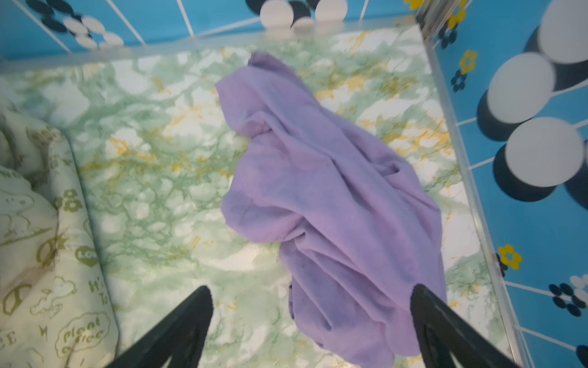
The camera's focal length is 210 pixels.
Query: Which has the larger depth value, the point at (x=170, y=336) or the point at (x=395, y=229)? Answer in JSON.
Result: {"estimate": "point at (x=395, y=229)"}
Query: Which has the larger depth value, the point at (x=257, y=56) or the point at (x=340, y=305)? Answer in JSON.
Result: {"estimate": "point at (x=257, y=56)"}
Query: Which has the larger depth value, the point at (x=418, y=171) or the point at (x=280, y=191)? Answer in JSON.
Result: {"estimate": "point at (x=418, y=171)"}
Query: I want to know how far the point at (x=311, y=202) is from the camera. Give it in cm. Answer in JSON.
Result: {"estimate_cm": 21.4}
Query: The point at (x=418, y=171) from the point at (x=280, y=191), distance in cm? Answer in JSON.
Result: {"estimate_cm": 19.8}
